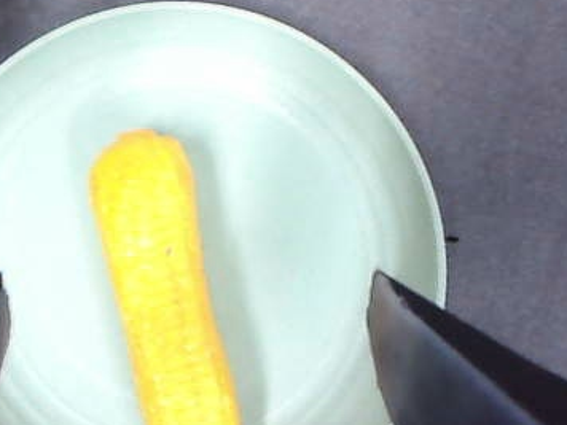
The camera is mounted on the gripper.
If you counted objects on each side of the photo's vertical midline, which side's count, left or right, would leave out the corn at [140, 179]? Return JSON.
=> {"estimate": "right"}
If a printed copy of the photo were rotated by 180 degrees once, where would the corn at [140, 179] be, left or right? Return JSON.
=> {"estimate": "right"}
